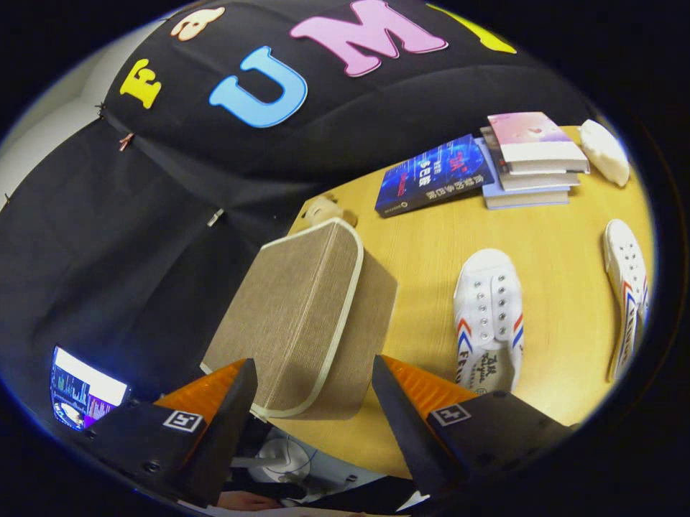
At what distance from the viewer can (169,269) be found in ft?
2.70

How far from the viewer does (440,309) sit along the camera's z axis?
31.8cm

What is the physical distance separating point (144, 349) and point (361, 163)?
3.990 ft

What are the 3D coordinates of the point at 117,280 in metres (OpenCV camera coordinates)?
(-0.948, 0.094, 0.642)

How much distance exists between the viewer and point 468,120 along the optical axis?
1.654ft

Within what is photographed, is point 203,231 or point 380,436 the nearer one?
point 380,436

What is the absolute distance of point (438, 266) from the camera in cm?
37.2

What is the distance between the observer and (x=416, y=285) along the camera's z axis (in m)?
0.38

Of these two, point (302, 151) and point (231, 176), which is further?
point (231, 176)

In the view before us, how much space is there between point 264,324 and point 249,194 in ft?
3.08

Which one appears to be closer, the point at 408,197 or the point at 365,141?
the point at 408,197

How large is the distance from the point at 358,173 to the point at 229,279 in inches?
30.34

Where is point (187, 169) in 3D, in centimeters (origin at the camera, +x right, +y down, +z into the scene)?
(-73.9, -51.5, 88.0)

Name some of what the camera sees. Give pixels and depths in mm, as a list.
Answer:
- table [417,236]: 444 mm
- storage box [299,315]: 229 mm

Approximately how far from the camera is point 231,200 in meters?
1.03

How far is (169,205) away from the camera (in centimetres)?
86.9

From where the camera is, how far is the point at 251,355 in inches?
9.29

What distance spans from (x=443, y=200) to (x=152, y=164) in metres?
1.30
